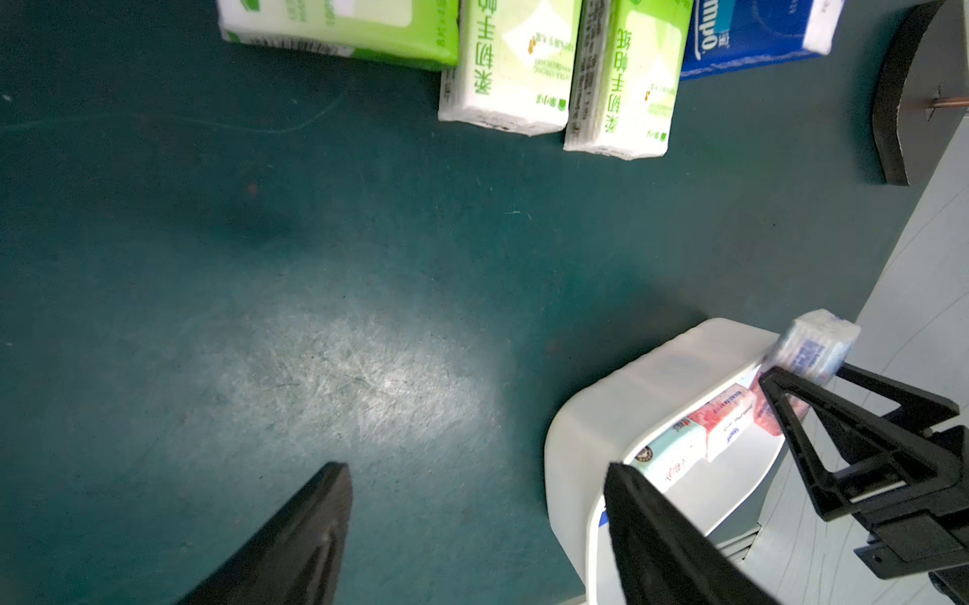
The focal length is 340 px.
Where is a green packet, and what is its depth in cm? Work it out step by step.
Pixel: (405, 32)
Opposite edges: (222, 35), (458, 35)
Apparent size = 458 - 222 = 236 px
True size ~ 7.2 cm
Distance = focal length * true size / apparent size = 340 * 7.2 / 236 = 10.4 cm
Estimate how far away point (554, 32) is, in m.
0.132
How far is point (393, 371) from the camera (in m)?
0.176
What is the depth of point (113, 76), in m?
0.102
